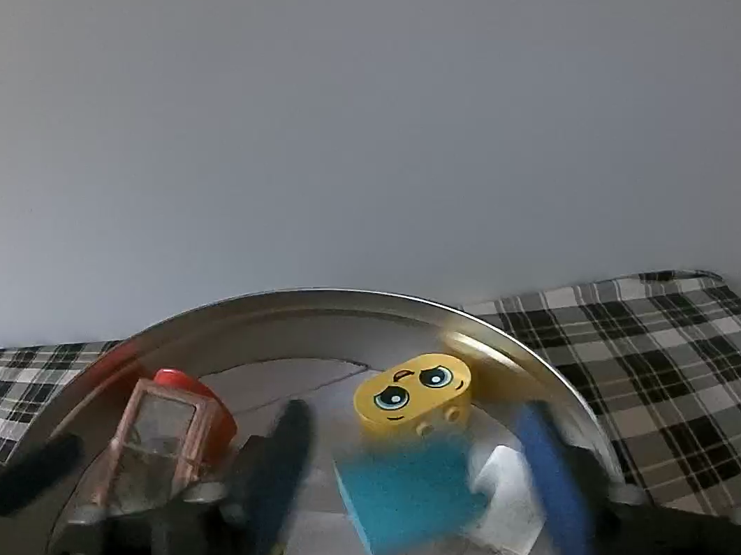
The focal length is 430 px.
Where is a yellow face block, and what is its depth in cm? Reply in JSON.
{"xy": [417, 389], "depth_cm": 20.1}
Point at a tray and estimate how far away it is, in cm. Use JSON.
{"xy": [340, 299], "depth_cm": 23.4}
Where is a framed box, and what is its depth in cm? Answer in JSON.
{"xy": [158, 452], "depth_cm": 13.2}
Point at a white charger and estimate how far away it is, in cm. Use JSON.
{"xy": [508, 515], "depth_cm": 14.8}
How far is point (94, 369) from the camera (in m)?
0.18
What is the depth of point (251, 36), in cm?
22.4
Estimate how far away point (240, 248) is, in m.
0.30
